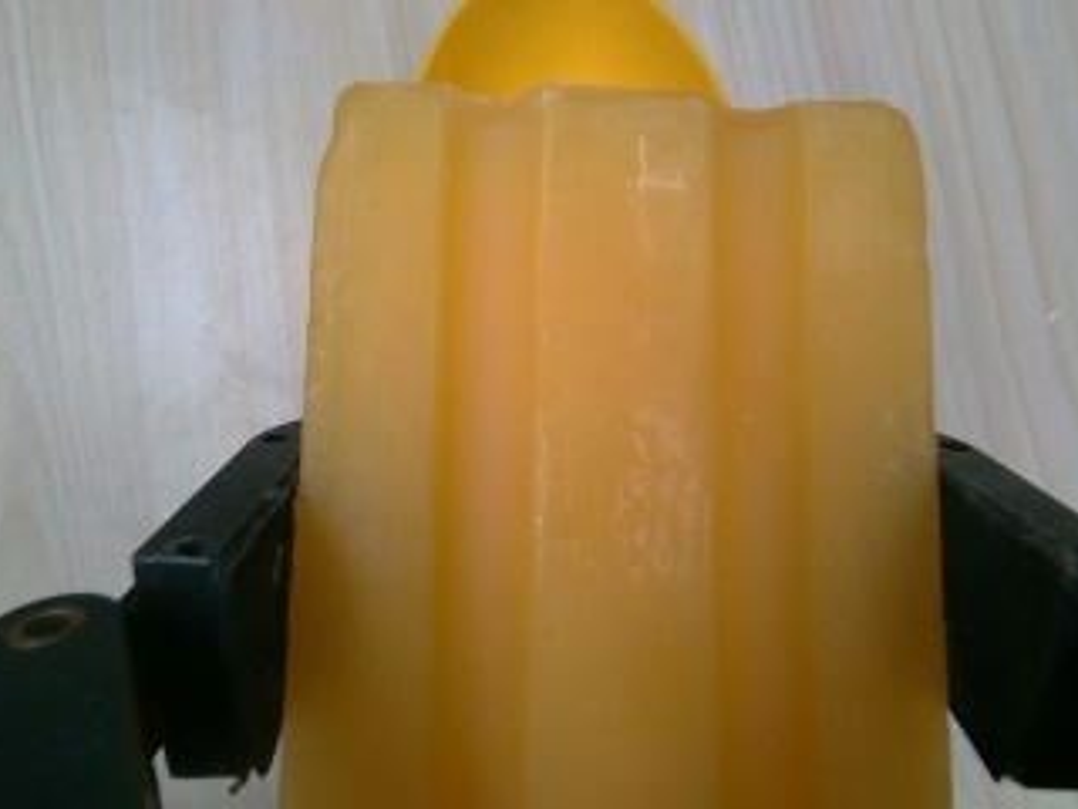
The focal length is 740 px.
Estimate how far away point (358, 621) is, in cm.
7.4
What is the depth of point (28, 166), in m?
0.209
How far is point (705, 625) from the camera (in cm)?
7.4
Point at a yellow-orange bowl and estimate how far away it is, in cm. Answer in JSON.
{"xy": [571, 55], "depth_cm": 16.7}
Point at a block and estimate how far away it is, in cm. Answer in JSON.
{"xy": [621, 456], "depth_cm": 7.4}
